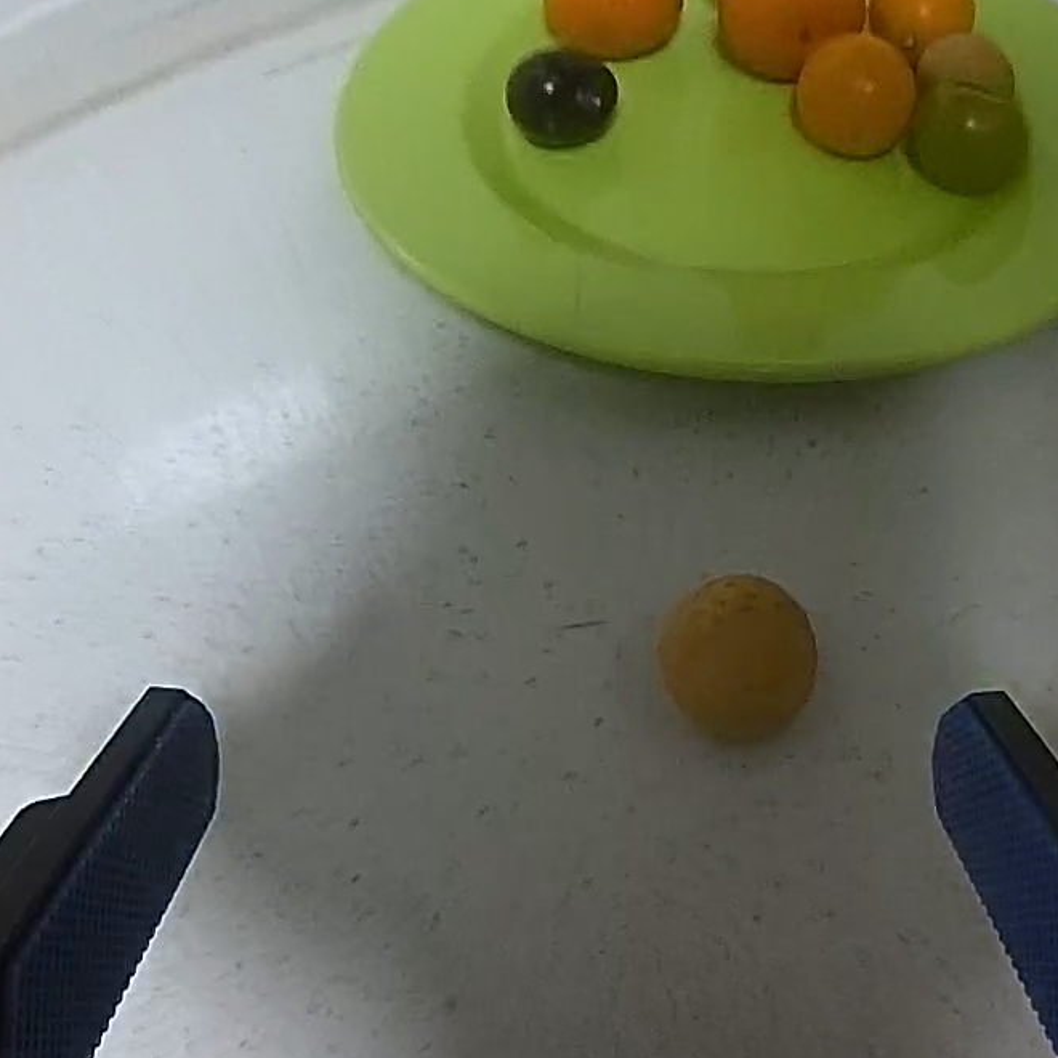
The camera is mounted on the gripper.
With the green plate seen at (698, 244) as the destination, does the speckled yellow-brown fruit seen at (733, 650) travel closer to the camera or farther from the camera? Farther.
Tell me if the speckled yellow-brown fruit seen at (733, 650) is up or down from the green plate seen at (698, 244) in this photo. Down.
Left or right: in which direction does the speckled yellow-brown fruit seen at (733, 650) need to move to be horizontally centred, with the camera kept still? Left.
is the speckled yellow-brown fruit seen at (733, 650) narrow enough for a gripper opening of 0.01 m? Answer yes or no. No.
